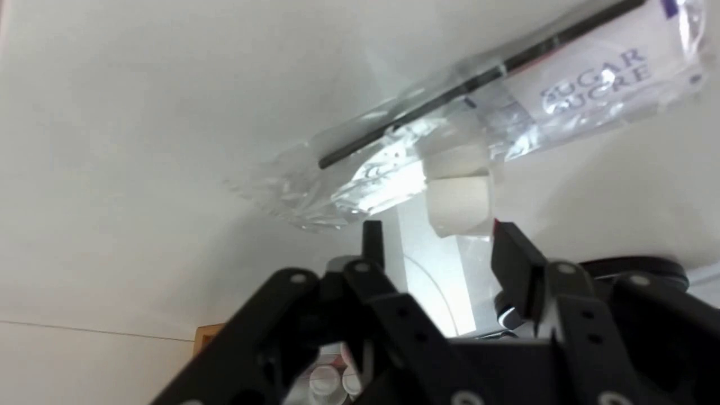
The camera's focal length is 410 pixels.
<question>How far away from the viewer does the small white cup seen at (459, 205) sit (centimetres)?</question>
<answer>Looks like 18.1 cm.</answer>
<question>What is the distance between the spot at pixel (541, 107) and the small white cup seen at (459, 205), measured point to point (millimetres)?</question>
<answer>Best guess: 53 mm.</answer>
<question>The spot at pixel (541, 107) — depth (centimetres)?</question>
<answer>Roughly 14.8 cm from the viewpoint.</answer>
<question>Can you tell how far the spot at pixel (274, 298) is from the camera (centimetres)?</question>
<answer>The camera is 10.8 cm from the spot at pixel (274, 298).</answer>
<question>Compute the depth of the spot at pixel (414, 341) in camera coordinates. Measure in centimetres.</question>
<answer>Close to 8.6 cm.</answer>
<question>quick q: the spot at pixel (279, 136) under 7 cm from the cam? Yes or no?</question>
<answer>no</answer>
